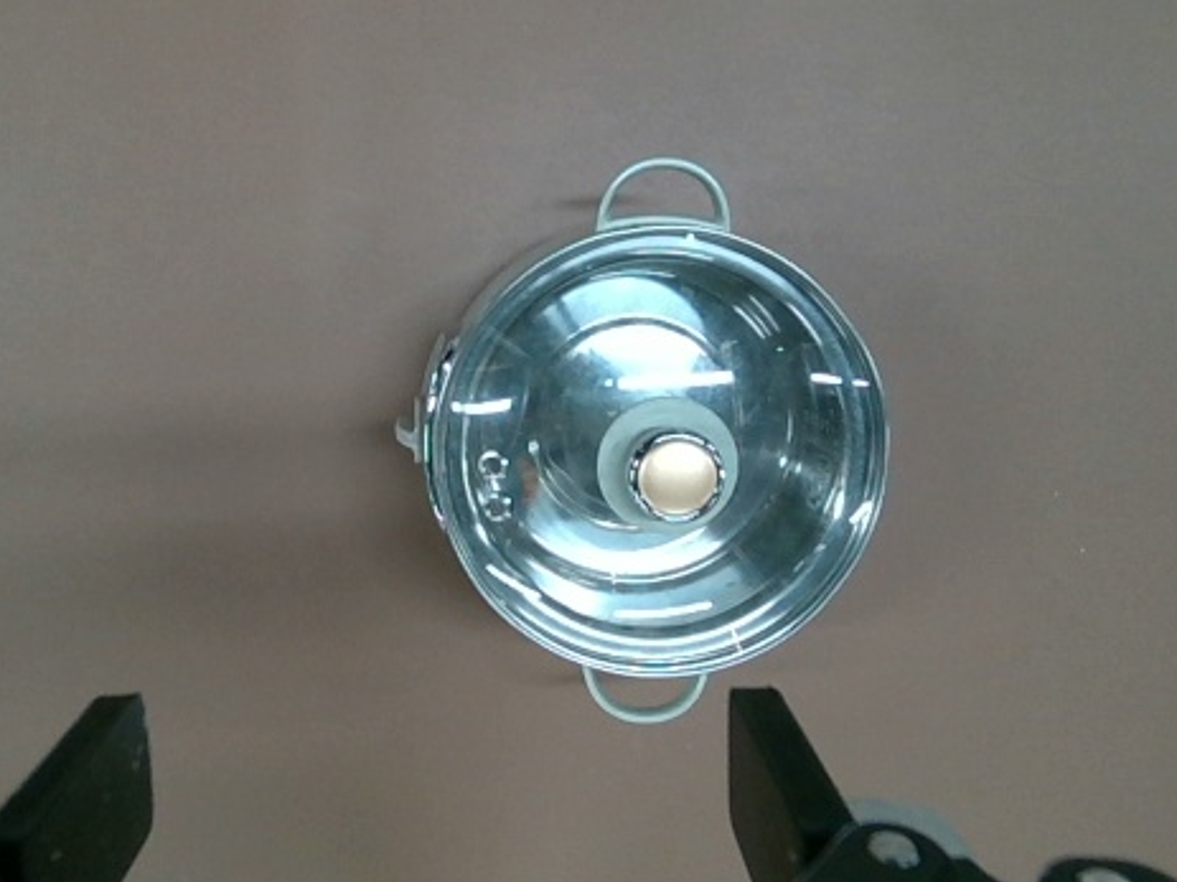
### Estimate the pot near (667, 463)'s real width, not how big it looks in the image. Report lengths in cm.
About 24.0 cm, judging by the image.

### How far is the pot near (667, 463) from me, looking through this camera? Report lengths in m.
Its depth is about 0.466 m.

